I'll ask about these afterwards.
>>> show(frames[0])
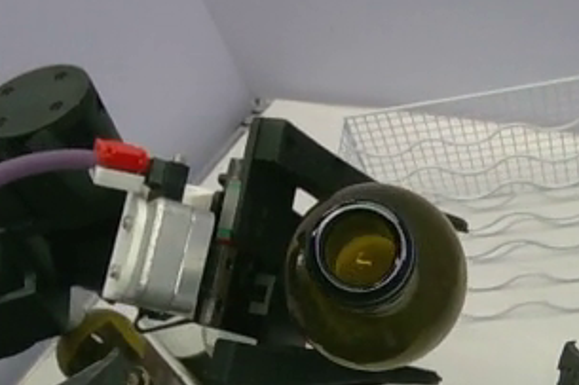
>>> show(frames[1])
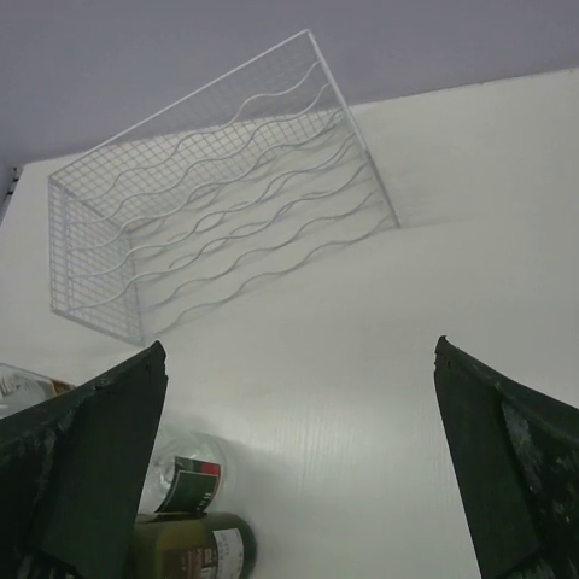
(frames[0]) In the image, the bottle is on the right.
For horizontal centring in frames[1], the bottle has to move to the right.
